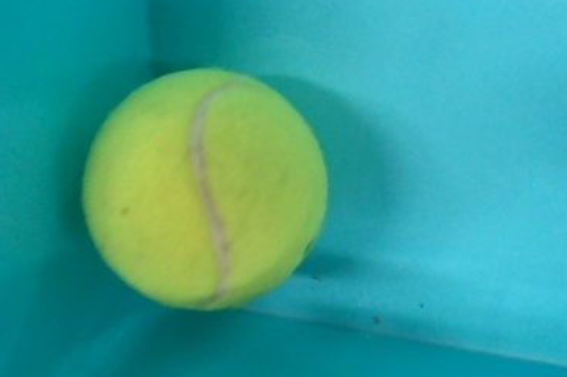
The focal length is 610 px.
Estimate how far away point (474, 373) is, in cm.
18.3
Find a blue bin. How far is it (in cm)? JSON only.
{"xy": [533, 17], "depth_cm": 15.4}
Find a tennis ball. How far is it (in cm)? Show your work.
Location: (204, 184)
Edges: (120, 105), (289, 274)
Apparent span = √((289 - 120)² + (274 - 105)²) = 239 px
True span ≈ 6.1 cm
Depth = focal length · true span / apparent span = 610 · 6.1 / 239 = 15.6 cm
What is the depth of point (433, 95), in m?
0.167
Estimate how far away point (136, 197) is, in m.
0.146
